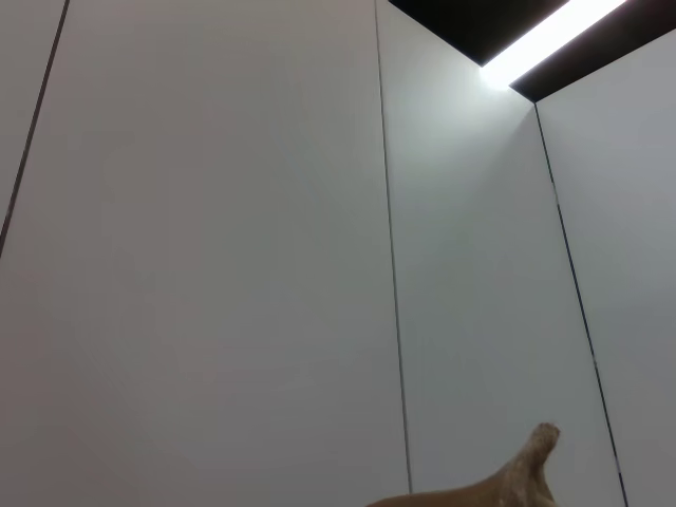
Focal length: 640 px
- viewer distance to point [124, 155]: 53 cm
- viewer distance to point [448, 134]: 91 cm
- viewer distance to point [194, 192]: 57 cm
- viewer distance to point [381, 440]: 64 cm
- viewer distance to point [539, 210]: 103 cm
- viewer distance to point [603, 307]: 99 cm
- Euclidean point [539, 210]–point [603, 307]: 18 cm
